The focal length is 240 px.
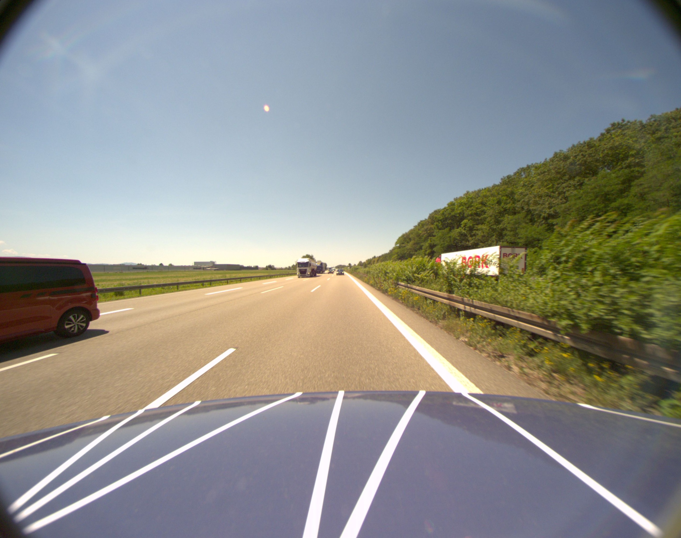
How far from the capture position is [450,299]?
7.59 meters

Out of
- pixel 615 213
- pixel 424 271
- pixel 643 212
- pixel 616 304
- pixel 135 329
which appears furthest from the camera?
pixel 615 213

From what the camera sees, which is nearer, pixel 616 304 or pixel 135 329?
pixel 616 304

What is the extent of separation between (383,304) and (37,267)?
10361 millimetres

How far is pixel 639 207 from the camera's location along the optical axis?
2588cm

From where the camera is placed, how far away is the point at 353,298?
13.0 metres

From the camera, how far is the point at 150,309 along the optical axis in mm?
11339

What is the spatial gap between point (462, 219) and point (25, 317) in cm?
8447

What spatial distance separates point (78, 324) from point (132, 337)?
4.16 ft

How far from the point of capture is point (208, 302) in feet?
42.9

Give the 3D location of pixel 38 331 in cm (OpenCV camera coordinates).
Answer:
(-674, 133, 531)

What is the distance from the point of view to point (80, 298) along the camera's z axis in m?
6.20

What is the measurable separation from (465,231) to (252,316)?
70.5m

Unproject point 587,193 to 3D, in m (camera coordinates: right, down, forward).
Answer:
(32.21, -10.27, 31.32)

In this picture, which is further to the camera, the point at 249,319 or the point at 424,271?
the point at 424,271

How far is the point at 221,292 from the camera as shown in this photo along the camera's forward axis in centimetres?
1901

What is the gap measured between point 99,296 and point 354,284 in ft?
58.7

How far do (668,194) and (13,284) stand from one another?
1667 inches

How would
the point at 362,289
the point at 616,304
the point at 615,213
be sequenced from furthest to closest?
1. the point at 615,213
2. the point at 362,289
3. the point at 616,304

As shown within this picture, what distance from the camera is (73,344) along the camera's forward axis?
231 inches

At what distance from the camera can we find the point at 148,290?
2077 centimetres

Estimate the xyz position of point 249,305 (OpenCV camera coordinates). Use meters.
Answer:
(-4.49, 1.62, 11.57)
